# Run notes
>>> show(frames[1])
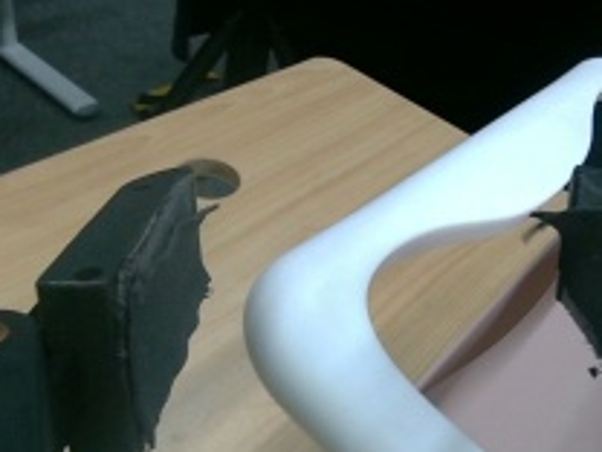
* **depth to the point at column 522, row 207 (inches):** 5.9
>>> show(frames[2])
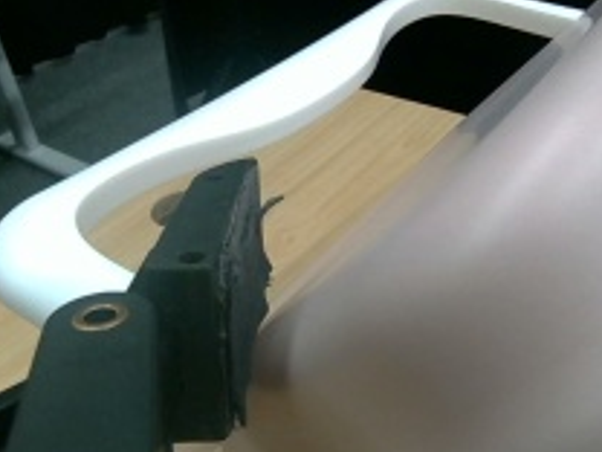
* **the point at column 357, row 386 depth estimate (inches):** 2.9
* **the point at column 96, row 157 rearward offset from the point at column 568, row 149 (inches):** 71.3
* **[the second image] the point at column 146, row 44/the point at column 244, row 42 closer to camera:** point at column 244, row 42
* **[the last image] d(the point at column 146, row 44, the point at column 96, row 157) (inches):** 33.4
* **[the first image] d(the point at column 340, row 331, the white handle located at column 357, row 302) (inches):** 0.3
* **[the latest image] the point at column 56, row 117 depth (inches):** 82.8
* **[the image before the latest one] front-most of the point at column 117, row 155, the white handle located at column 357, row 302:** white handle located at column 357, row 302
